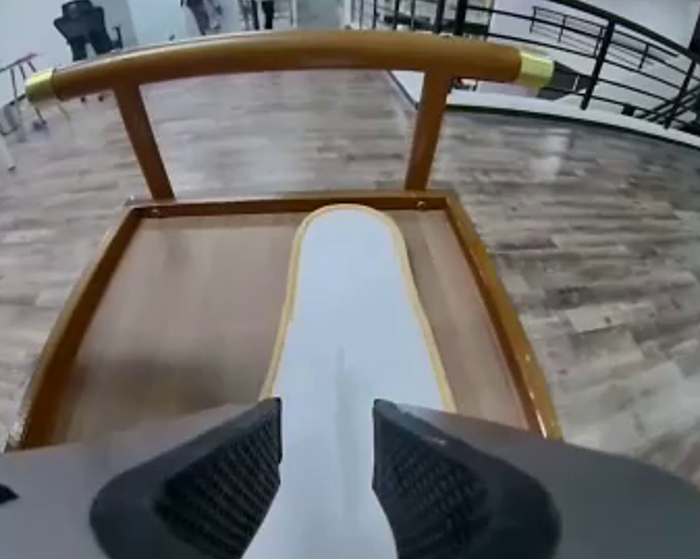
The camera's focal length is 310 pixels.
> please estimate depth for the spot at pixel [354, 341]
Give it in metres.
About 0.149 m from the camera.
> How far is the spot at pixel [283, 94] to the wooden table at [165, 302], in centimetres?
264.7 cm or so.
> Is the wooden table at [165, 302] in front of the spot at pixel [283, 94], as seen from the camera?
Yes
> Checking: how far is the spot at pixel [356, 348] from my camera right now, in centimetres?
14.8 cm or so.
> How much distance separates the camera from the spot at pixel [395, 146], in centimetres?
Estimated at 173.6 cm.
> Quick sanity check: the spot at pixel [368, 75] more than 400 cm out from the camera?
No
